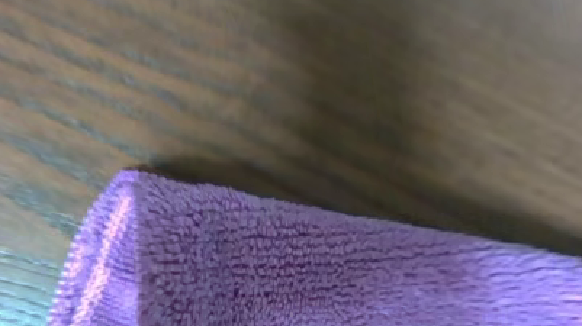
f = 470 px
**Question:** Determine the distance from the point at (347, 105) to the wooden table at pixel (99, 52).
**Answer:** 8.7 centimetres.

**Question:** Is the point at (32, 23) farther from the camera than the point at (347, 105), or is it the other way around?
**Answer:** The point at (347, 105).

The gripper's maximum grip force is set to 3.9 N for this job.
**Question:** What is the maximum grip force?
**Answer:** The maximum grip force is 3.9 N.

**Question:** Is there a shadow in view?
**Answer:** Yes, there is

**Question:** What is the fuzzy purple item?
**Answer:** A terry cloth or towel

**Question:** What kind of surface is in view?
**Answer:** A brown wood-grain surface

